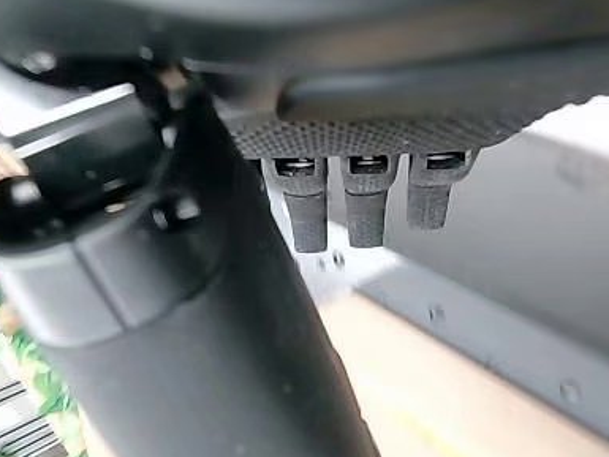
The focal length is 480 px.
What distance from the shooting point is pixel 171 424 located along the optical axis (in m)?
0.061

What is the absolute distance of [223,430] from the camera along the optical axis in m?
0.064

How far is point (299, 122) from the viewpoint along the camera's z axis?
70 millimetres

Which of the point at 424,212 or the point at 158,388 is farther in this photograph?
the point at 424,212

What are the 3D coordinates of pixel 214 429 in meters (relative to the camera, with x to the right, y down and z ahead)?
(-0.013, 0.028, 0.063)

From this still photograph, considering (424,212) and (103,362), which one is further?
(424,212)

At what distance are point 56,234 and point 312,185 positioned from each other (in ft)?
0.298

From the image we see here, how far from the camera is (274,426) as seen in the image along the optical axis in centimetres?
6.7

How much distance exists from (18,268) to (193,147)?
0.023 m

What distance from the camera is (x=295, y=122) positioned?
2.75 inches

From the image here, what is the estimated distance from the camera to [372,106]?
6.4cm

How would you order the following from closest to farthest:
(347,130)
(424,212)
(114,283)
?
(114,283) → (347,130) → (424,212)

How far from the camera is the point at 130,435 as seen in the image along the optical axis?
0.204ft

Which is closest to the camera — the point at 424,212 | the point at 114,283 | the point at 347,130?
the point at 114,283

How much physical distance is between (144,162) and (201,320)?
0.065 ft

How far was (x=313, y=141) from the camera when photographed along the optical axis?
81 mm

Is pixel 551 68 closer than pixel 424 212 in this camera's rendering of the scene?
Yes

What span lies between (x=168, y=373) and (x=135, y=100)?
32 mm

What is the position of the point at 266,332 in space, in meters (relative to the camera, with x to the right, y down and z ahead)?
(-0.005, 0.014, 0.064)

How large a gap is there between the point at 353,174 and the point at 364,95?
79 millimetres

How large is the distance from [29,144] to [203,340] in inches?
1.15

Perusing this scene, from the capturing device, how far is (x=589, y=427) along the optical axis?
26.6cm

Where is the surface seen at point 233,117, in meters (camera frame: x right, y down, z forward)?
(-0.010, -0.015, 0.067)
